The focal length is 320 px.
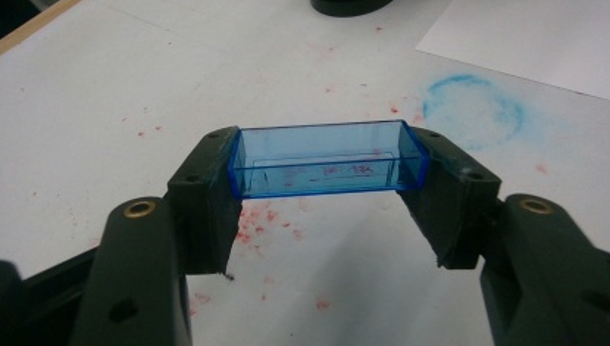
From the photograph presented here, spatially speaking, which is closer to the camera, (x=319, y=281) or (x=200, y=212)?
(x=200, y=212)

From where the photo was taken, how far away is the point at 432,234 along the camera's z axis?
0.087 meters

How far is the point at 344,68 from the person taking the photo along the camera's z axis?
195 millimetres

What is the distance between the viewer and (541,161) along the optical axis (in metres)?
0.139

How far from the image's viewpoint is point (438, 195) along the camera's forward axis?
8.3cm

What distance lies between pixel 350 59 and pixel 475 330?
15.6 centimetres

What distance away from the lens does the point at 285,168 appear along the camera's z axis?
85 mm

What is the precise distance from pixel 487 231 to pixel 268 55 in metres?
0.183

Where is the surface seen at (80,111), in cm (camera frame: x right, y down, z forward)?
(-16.3, -4.5, 22.9)

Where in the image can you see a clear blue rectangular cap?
[328, 158]

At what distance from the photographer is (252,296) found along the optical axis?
13.4 centimetres

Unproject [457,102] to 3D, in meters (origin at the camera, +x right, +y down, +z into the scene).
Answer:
(0.079, -0.037, 0.164)

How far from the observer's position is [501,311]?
0.069 metres

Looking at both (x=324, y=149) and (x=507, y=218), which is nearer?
(x=507, y=218)

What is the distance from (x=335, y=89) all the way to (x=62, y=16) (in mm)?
317

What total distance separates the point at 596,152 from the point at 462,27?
0.334 feet

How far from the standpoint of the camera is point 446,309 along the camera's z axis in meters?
0.117

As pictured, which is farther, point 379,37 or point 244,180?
point 379,37
